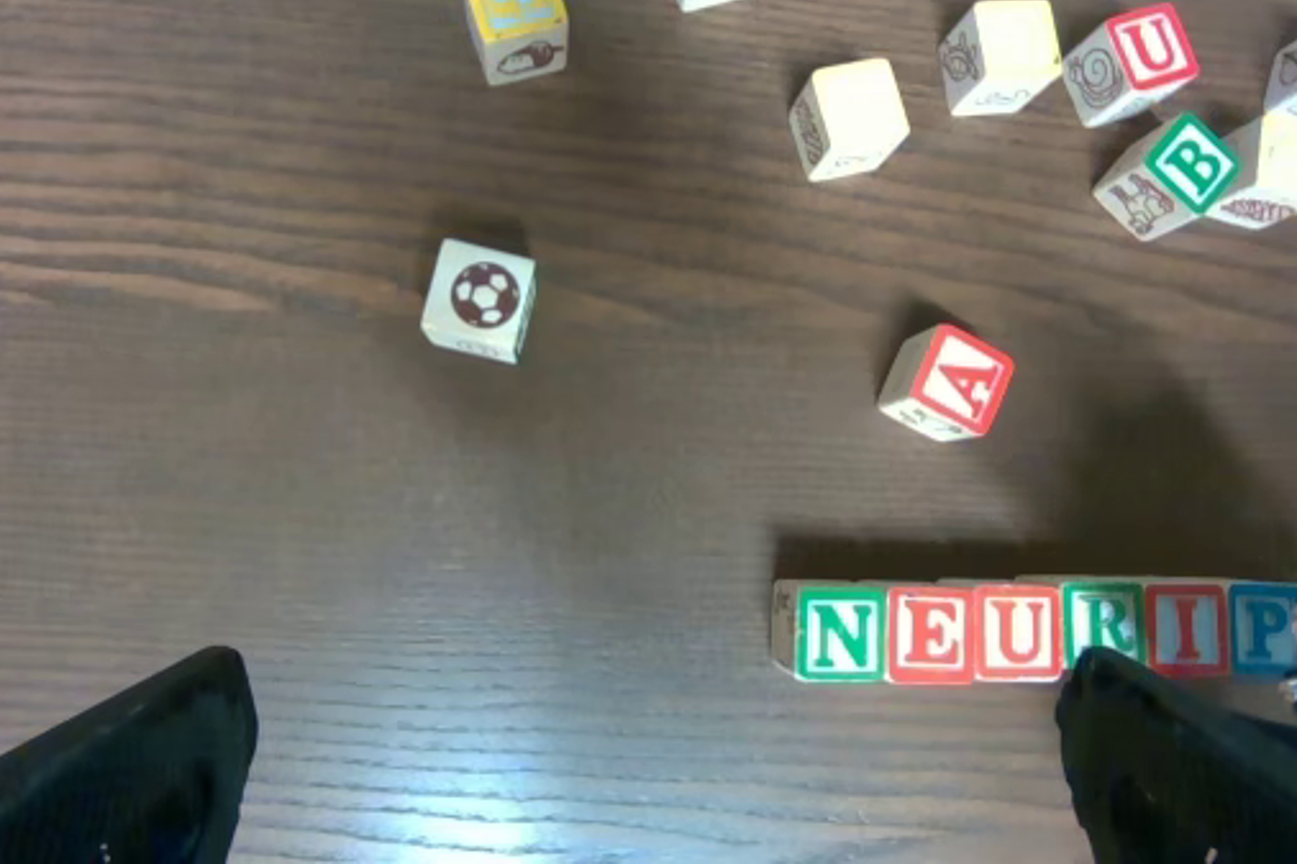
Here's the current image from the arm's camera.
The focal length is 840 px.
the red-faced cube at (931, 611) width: 27 millimeters
